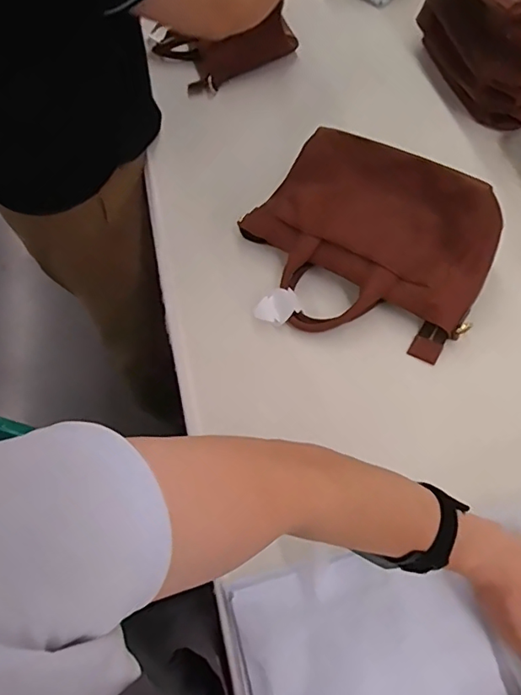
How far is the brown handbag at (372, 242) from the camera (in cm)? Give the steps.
Endpoints: (238, 221), (476, 300)
True span ≈ 30.2 cm
Span in the image = √((476 − 238)² + (300 − 221)²) = 251 px
Focal length ≈ 520 px
Distance from the camera = focal length × true span ÷ span in the image = 520 × 30.2 ÷ 251 = 62.6 cm
